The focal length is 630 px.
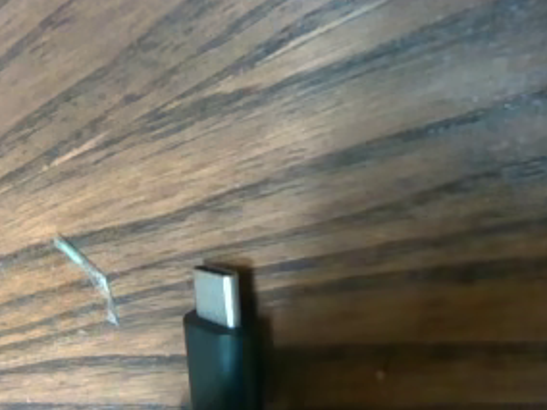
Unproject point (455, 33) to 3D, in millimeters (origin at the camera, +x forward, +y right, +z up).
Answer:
(63, 18, 17)

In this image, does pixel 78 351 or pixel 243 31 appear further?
pixel 78 351

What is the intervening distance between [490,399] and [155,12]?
0.202 ft

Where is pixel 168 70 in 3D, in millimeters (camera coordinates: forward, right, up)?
(79, -13, 17)

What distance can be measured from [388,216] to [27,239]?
0.062 metres

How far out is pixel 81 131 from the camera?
89 millimetres

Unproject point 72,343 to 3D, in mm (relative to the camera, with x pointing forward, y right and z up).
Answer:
(107, -36, -24)

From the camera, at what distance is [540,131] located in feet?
0.205

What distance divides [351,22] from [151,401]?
0.069 metres

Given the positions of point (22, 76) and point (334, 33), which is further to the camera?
point (22, 76)

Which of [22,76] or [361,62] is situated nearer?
[361,62]

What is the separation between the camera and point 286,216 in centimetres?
7.9

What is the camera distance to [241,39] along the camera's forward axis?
0.073 metres

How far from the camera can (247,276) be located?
85mm

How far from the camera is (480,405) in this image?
0.075 m

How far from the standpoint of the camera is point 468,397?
0.076 metres

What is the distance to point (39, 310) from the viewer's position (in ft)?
0.354

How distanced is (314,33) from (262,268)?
0.101 ft

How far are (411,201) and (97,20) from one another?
4.6 centimetres

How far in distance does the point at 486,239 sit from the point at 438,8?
0.024m

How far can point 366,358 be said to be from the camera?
0.081 meters
